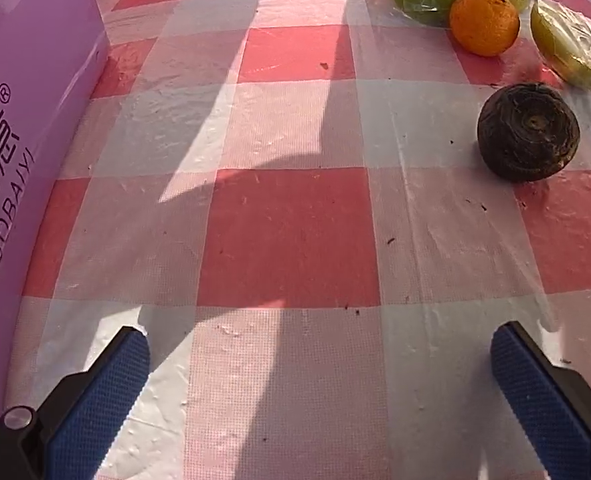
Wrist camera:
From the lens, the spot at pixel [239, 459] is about 0.100 m away.
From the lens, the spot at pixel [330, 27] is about 0.209 m away.
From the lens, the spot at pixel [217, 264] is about 0.133 m away.
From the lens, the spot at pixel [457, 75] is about 0.181 m away.
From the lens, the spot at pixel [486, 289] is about 0.122 m away.
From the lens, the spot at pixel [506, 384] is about 0.096 m away.
